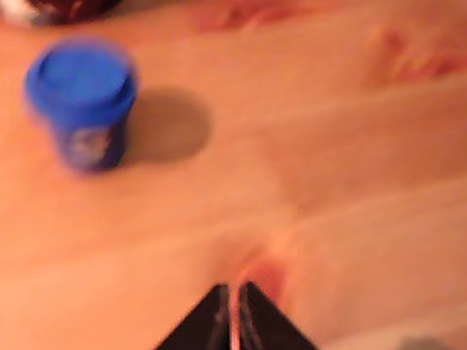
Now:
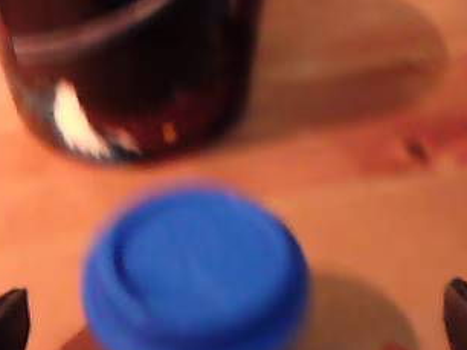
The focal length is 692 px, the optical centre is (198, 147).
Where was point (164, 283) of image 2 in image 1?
[67, 84]
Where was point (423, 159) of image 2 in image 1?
[239, 23]
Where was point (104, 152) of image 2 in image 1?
[36, 19]
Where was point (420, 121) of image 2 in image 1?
out of view
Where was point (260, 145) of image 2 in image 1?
[136, 14]
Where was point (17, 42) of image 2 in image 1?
out of view
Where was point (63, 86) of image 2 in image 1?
out of view
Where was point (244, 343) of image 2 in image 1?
[105, 110]
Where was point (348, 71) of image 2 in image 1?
out of view
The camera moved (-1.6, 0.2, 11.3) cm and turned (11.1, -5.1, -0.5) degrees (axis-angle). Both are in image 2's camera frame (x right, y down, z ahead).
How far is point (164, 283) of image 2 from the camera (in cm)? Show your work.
Same point in image 1: (67, 84)
Lens distortion: small
Without the rotation = (67, 84) rotated by (-11.1, 5.1, 0.5) degrees = (130, 218)
Shift in y = 218 − 283 = -65 px
Pixels from centre = 218 − 147 = 71 px
Depth = (focal length × move down − pixels from centre × move ahead) / shift = (692 × 0.2 − 71 × 11.3) / (-65) = (138.4 − 802.3) / (-65) = -663.9 / (-65) = 10.2 cm
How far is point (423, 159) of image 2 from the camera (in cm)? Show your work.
Same point in image 1: (239, 23)
Lens distortion: small
Without the rotation = (239, 23) rotated by (-11.1, 5.1, 0.5) degrees = (301, 159)
Shift in x = 301 − 423 = -122 px
Pixels from centre = 301 − 198 = 103 px
Depth = (focal length × move right − pixels from centre × move ahead) / shift = (692 × (-1.6) − 103 × 11.3) / (-122) = (-1107.2 − 1163.9) / (-122) = -2271.1 / (-122) = 18.6 cm
